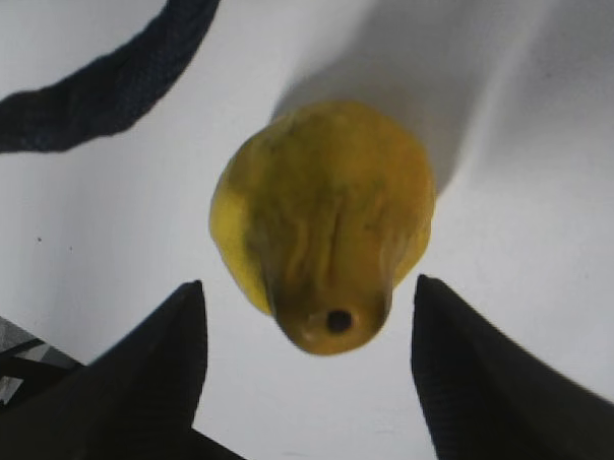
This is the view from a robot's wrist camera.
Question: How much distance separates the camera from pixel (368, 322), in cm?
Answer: Depth: 11.0 centimetres.

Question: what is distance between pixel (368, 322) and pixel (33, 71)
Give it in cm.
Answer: My estimate is 18.9 centimetres.

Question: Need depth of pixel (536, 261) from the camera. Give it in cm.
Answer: The camera is 18.2 centimetres from pixel (536, 261).

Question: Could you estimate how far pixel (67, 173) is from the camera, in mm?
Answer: It's roughly 232 millimetres from the lens.

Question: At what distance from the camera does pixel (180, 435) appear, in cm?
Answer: The depth is 10.2 centimetres.

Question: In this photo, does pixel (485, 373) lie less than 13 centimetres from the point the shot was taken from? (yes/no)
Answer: Yes

